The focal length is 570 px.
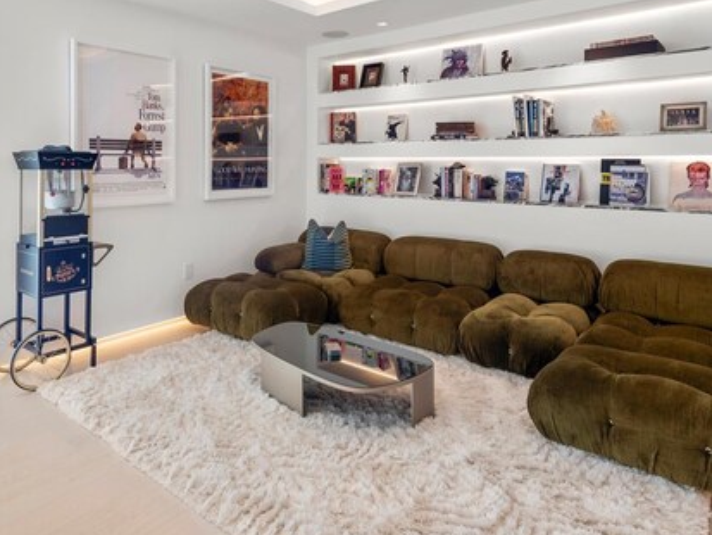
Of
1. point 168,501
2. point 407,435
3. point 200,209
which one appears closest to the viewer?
point 168,501

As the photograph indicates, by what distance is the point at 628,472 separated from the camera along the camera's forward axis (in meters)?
2.71

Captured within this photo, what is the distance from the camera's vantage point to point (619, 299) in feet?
13.1

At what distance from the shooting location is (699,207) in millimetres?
4058

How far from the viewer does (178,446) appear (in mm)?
2771

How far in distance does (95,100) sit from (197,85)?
3.26 feet

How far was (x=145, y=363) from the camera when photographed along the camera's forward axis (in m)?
3.76

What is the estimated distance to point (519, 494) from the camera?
2.53 metres

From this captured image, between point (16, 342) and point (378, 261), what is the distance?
2961 mm

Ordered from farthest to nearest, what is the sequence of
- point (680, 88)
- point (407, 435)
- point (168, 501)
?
point (680, 88) → point (407, 435) → point (168, 501)

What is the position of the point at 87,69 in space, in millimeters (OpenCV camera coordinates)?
(-1919, -1408, 3849)

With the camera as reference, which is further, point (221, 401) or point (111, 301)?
point (111, 301)

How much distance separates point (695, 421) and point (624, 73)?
2.62 m

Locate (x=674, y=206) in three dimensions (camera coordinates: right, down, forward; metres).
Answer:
(2.16, -0.43, 4.14)

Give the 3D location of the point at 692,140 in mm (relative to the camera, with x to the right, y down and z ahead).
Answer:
(2203, -850, 3993)

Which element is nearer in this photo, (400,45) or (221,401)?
(221,401)

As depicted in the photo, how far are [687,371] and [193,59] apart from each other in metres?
4.05

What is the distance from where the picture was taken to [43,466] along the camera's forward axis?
259cm

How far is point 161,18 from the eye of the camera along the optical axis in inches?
170

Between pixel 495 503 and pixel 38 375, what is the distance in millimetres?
2881

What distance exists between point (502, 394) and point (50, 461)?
2447 mm

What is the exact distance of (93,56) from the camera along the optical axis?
388cm
